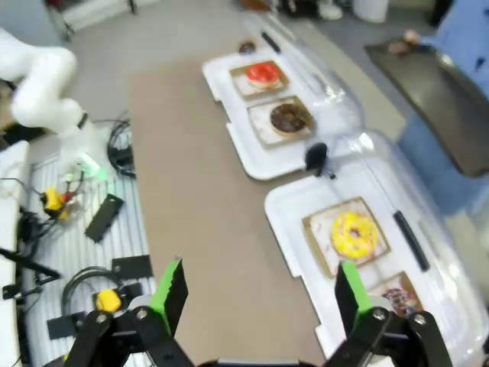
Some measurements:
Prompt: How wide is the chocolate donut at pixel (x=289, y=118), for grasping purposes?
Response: Measured across, the chocolate donut at pixel (x=289, y=118) comes to 9.4 centimeters.

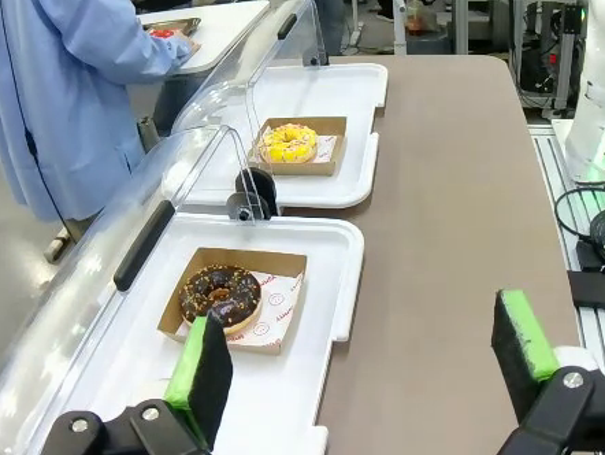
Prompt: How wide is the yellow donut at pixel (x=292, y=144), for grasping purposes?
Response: Measured across, the yellow donut at pixel (x=292, y=144) comes to 9.1 centimeters.

